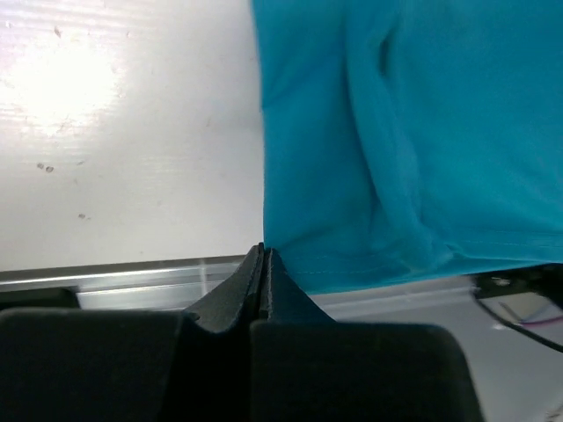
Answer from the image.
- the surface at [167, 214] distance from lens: 0.260 metres
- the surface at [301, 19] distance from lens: 0.204 metres
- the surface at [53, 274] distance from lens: 0.264 metres
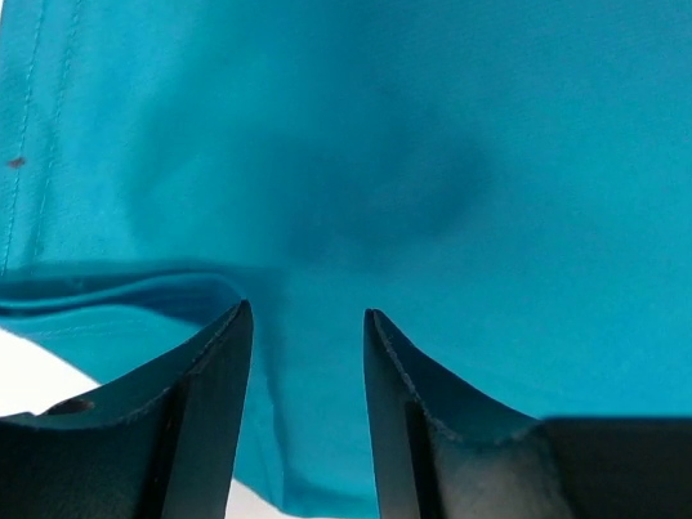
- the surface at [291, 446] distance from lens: 0.237 metres
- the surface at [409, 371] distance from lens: 0.096 metres
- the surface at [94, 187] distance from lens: 0.153 metres
